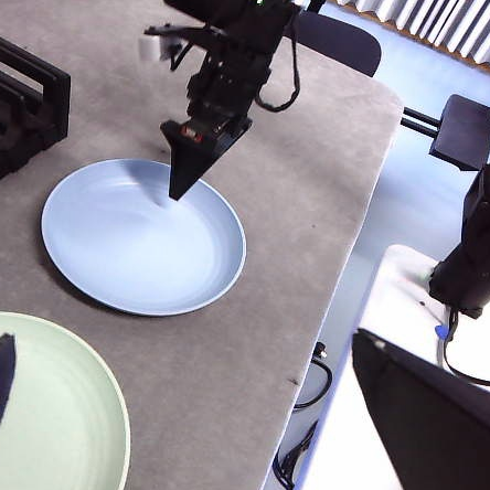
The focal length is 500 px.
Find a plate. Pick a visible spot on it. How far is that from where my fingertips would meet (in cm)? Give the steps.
Where the fingertips would meet: at (184, 348), depth ≈ 13.3 cm
Plate: at (148, 254), depth ≈ 49.5 cm
Ahead = object depth - fingertip depth = 49.5 - 13.3 = 36.2 cm
Right of the fingertips ≈ -3.6 cm
Down from the fingertips ≈ -2.0 cm
Straight-line distance = √(ahead² + right² + down²) = √(36.2² + (-3.6)² + (-2.0)²) = 36.4 cm
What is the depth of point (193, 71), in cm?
74.0
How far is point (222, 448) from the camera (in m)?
0.389
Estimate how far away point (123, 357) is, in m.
0.420
